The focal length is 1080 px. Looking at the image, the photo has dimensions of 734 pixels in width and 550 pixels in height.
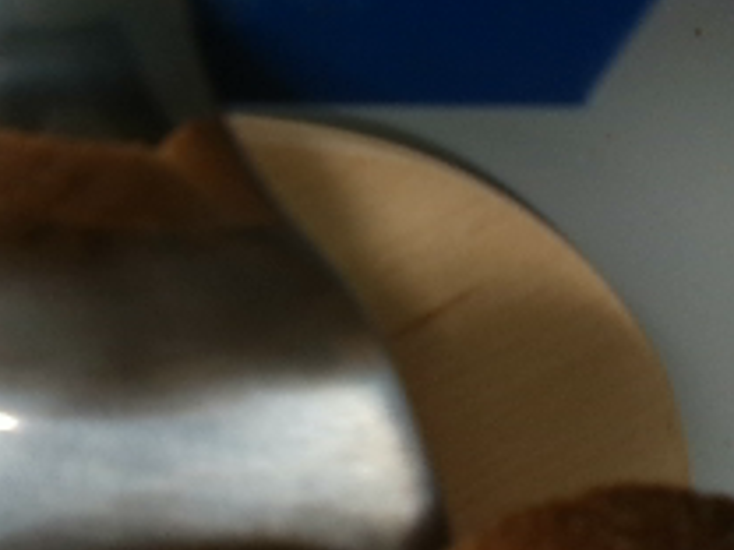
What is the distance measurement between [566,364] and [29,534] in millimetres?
59

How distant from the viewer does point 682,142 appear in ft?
0.433

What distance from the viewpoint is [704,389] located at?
0.142 m

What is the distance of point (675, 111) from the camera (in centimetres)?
13.1

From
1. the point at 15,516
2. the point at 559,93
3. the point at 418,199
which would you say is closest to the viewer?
the point at 15,516

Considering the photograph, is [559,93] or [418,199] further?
[559,93]

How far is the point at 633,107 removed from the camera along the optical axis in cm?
12.9

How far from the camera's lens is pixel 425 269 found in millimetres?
104

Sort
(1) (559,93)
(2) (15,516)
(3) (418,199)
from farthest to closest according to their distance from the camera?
(1) (559,93) > (3) (418,199) > (2) (15,516)

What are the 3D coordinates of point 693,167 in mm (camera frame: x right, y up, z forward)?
(40, 13, 133)

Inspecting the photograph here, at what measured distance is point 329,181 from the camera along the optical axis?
0.323 feet

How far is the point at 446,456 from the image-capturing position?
10.9 cm

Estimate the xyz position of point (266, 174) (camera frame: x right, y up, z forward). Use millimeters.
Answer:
(-9, 9, 96)

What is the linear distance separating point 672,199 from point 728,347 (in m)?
0.022

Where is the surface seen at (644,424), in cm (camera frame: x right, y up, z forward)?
(2.9, -1.6, 11.7)

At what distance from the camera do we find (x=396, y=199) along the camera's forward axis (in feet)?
0.332

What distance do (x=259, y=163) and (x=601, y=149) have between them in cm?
5.0

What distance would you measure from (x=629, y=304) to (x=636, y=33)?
0.107ft

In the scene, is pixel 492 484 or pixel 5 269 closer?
pixel 5 269

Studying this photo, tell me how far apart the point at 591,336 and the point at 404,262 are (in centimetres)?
2.3

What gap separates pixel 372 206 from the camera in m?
0.100
